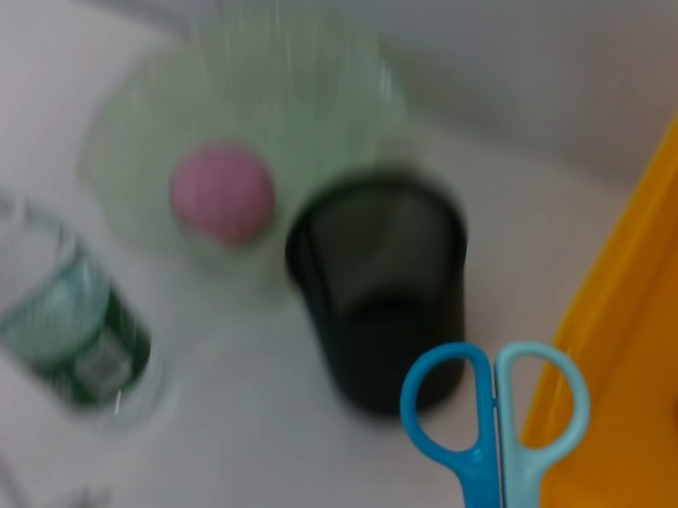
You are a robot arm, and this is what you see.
Question: 4.3 centimeters wide hole, the pink peach pass or not
Return a boolean.
Answer: false

